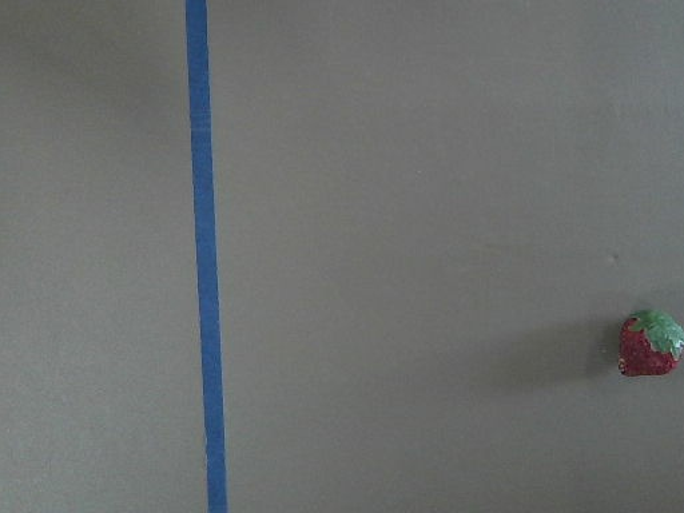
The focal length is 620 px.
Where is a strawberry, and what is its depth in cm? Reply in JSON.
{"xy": [652, 342], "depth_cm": 29.9}
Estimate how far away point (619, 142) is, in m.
0.310
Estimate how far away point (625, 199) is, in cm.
31.5
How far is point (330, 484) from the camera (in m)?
0.327
